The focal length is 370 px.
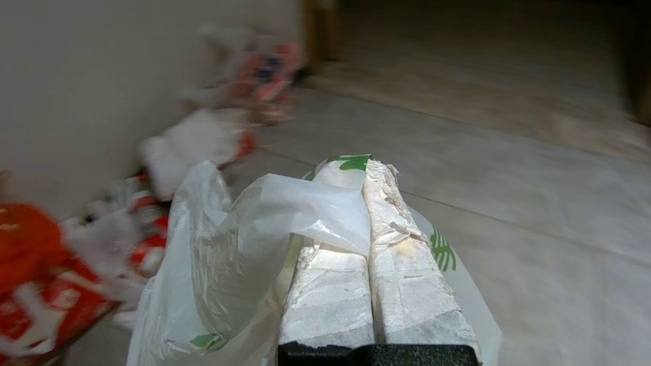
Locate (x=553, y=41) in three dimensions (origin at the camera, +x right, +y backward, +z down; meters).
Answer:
(0.965, -1.578, -0.597)

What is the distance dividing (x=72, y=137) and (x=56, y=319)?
1.359 feet

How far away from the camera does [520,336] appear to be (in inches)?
28.56

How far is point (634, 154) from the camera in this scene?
1.072 meters

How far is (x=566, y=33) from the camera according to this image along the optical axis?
1623 millimetres

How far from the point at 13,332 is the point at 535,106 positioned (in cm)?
148.5

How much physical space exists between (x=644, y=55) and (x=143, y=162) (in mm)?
1776

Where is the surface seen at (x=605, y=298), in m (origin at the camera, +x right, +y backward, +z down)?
(0.590, -0.773, 0.244)

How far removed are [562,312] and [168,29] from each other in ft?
3.880

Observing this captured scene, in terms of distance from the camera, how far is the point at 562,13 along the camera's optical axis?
1.767 m

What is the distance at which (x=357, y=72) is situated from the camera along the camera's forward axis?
4.802 feet

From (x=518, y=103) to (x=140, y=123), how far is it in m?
1.203

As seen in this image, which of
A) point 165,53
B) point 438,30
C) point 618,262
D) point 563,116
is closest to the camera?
point 618,262

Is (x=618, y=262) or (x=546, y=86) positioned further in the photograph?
(x=546, y=86)

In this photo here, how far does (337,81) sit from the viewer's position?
4.667 feet

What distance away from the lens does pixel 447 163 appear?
3.549 feet

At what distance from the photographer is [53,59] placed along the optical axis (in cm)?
77.7

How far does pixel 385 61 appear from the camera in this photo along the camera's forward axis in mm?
1514

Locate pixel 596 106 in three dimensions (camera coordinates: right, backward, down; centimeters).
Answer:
(90.6, -124.2, -25.6)

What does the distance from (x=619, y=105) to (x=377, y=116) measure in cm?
81.3

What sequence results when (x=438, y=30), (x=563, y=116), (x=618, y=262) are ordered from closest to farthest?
(x=618, y=262), (x=563, y=116), (x=438, y=30)

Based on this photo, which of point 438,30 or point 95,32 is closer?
point 95,32

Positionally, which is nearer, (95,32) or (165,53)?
(95,32)
